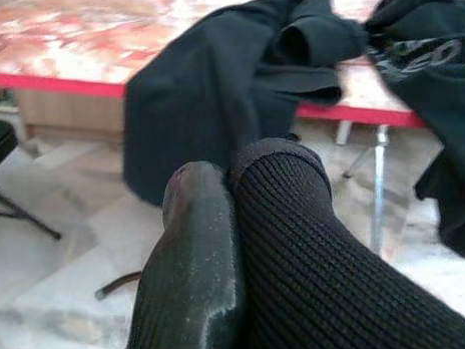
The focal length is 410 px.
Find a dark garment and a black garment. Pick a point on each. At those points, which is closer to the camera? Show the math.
Dark garment: pixel (336, 320), depth ~ 5.7 cm
Black garment: pixel (223, 87), depth ~ 41.3 cm
Comparison: 5.7 < 41.3
Closer to the camera: dark garment
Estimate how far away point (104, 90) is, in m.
0.439
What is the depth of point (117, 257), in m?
1.138
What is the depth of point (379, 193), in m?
1.181
